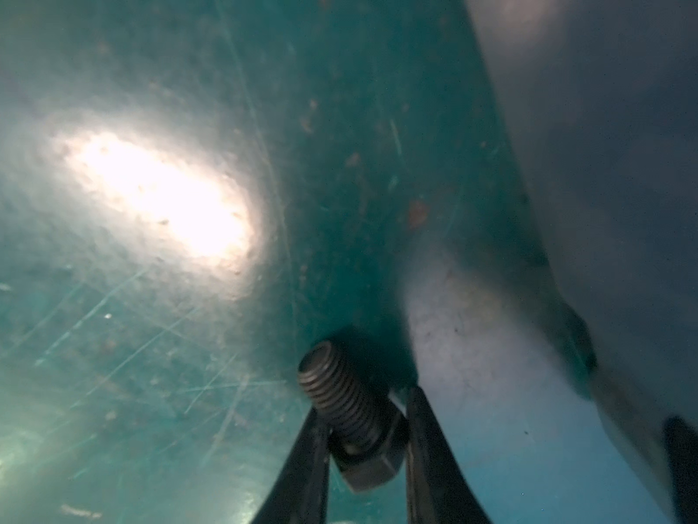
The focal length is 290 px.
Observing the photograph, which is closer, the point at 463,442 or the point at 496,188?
the point at 496,188

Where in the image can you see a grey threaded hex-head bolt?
(337, 385)

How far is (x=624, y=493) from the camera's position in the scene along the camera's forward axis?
13.1 cm

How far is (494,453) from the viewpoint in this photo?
4.35 inches

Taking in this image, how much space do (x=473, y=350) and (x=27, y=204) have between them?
112 mm

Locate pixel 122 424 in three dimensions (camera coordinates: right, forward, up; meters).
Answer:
(-0.069, 0.092, -0.046)

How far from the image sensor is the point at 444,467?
0.204ft

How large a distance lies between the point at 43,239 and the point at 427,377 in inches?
3.99

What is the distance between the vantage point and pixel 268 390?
0.292 feet

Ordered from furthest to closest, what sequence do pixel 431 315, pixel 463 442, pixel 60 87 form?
1. pixel 463 442
2. pixel 431 315
3. pixel 60 87

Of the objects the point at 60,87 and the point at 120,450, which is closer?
the point at 60,87

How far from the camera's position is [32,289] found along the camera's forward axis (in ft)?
0.228

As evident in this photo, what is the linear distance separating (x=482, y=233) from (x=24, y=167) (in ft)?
0.317

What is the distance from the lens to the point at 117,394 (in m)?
0.086

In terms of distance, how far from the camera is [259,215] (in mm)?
64

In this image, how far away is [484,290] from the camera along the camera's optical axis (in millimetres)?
77

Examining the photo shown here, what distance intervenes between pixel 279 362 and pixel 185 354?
0.083ft

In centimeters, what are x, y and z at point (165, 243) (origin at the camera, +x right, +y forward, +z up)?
(-4.1, 6.6, 0.4)
